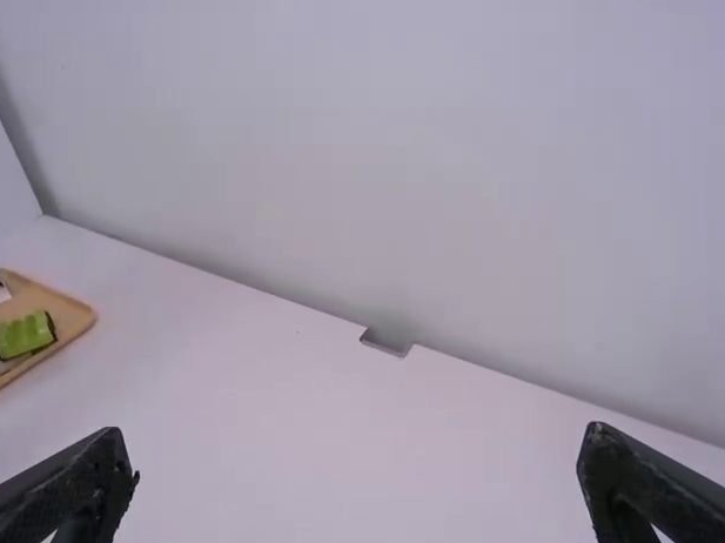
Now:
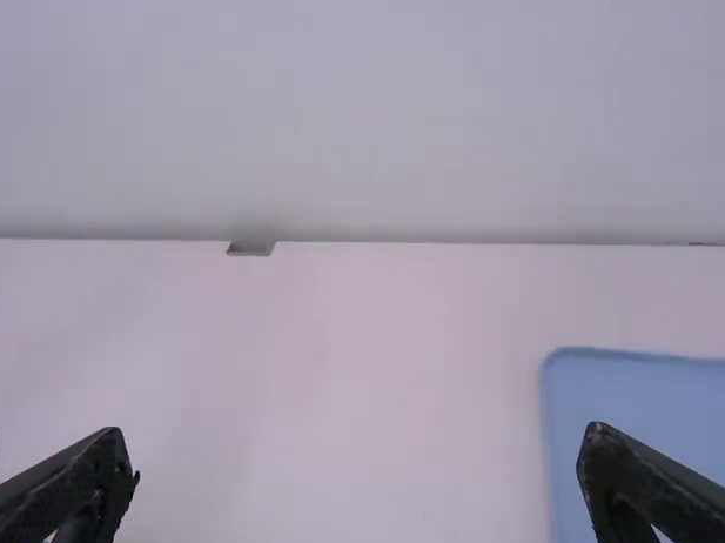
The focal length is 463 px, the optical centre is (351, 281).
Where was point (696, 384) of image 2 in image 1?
out of view
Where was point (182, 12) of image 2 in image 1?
[402, 104]
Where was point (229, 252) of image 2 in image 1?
[363, 339]
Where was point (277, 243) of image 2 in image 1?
[414, 346]
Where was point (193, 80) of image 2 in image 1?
[387, 167]
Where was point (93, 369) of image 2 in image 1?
[198, 428]
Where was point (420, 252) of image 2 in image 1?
[578, 412]
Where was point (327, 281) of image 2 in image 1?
[462, 412]
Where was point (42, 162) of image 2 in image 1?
[217, 202]
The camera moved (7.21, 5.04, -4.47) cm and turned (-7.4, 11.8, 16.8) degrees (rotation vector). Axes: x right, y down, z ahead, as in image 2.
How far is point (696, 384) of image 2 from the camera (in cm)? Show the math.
Same point in image 1: out of view, so can't triangulate
Depth by eye ≈ 41.8 cm
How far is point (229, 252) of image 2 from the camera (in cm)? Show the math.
Same point in image 1: (363, 339)
Lens distortion: small
Corrected for the turn = (363, 339) rotated by (7.4, -11.8, -16.8) degrees = (276, 288)
Disparity in x = 276 - 229 = 47 px
Pixels from centre = 276 - 351 = -75 px
Depth = (focal length × move right - pixels from centre × move ahead) / disparity = (463 × 7.21 - (-75) × (-4.47)) / 47 = (3338.23 - 335.25) / 47 = 3002.98 / 47 = 63.9 cm
